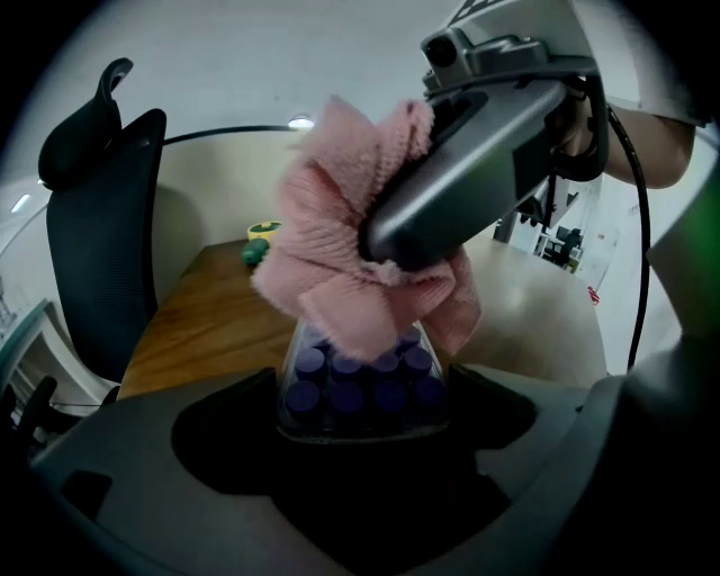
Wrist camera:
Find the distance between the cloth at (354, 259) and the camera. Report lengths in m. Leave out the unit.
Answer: 0.065
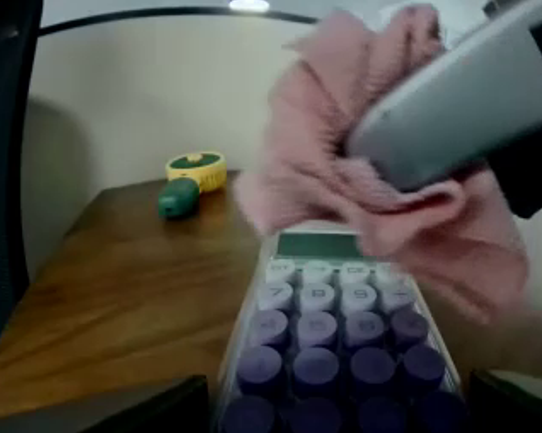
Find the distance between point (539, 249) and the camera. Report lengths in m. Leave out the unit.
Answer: 0.177
